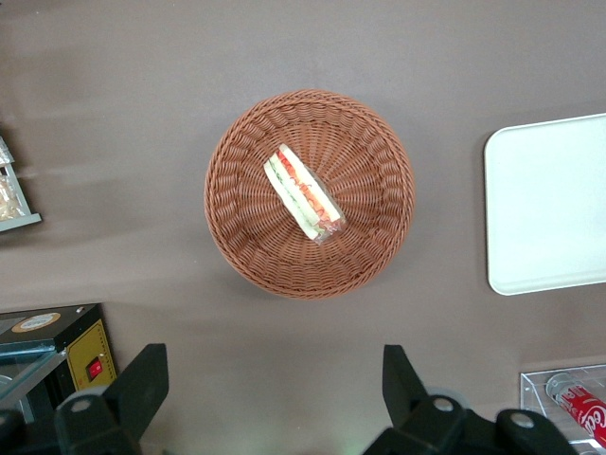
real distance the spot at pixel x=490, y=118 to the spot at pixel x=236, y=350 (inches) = 21.5
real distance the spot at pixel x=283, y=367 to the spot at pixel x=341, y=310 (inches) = 5.7
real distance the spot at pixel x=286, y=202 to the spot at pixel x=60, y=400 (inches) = 16.3
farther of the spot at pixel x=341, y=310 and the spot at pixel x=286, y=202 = spot at pixel x=341, y=310
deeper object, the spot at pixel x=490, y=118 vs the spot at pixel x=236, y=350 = spot at pixel x=236, y=350
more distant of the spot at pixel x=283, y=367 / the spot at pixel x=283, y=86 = spot at pixel x=283, y=367
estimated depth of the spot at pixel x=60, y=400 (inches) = 19.8
